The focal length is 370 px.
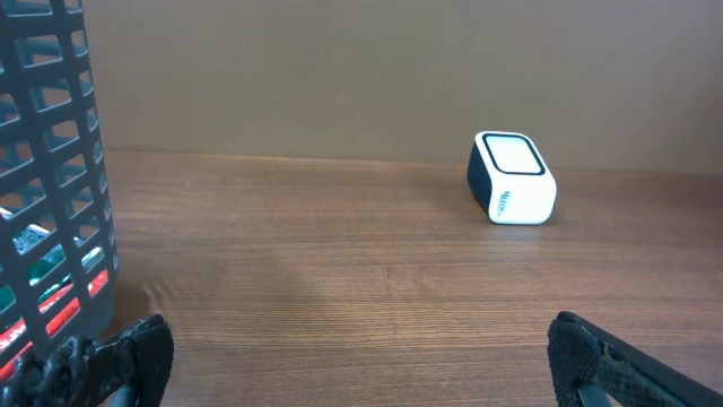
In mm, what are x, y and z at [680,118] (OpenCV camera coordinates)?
(556, -151, 636)

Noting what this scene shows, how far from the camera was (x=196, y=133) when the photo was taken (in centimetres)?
58.2

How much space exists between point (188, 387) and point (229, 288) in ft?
0.329

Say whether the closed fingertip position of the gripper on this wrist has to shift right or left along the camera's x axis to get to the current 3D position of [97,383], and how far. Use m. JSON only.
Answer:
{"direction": "left", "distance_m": 0.049}

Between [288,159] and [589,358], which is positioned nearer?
[589,358]

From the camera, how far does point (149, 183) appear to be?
0.503m

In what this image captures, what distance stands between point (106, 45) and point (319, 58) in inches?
11.55

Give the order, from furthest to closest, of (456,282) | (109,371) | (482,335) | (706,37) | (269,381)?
(706,37), (456,282), (482,335), (269,381), (109,371)

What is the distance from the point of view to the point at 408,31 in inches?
20.74

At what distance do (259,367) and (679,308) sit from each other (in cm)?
41.1

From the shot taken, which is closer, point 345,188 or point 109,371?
point 109,371

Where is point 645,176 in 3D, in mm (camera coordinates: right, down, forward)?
(517, -50, 664)

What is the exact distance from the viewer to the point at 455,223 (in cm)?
47.7

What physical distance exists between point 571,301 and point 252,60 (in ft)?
1.665

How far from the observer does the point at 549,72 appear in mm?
574

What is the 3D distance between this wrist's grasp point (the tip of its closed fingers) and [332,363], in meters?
0.212

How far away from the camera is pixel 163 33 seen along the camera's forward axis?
0.502m

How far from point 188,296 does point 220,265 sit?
0.048 meters

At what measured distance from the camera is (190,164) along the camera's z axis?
56.4 cm

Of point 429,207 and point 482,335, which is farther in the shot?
point 429,207

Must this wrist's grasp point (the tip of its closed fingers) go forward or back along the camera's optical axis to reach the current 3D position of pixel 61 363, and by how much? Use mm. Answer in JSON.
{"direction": "back", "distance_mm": 29}

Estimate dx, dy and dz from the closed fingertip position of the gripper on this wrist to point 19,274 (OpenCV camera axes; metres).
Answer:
(-0.178, 0.003, 0.094)

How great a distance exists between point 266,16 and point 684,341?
23.55 inches

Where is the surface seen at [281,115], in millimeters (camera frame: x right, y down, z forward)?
(-128, -139, 578)

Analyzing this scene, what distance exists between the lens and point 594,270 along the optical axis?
1.350ft

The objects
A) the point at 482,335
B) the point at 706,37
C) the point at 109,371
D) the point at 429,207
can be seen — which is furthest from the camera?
the point at 706,37

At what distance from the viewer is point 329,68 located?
54.6 cm
